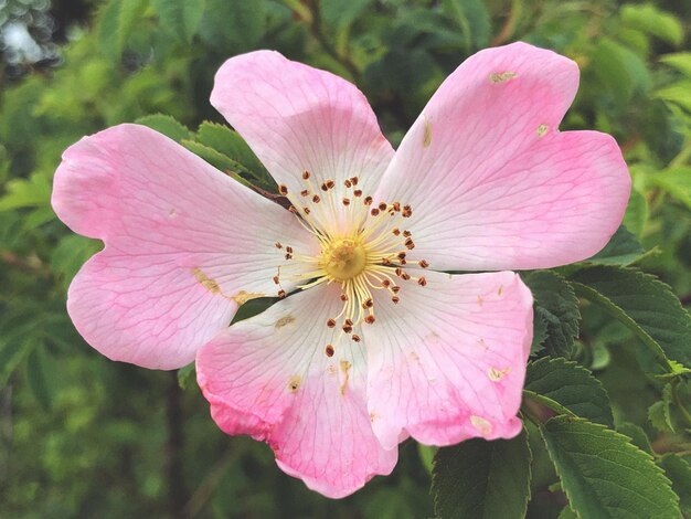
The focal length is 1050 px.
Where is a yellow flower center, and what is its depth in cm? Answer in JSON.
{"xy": [349, 251], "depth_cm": 9.8}
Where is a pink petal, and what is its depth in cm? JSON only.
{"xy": [163, 244], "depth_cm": 8.7}
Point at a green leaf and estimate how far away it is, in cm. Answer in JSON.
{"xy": [555, 310], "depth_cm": 8.9}
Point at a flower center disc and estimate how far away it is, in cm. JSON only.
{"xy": [343, 258], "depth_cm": 9.8}
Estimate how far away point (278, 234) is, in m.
0.096
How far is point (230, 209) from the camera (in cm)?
9.1
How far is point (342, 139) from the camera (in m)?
0.092
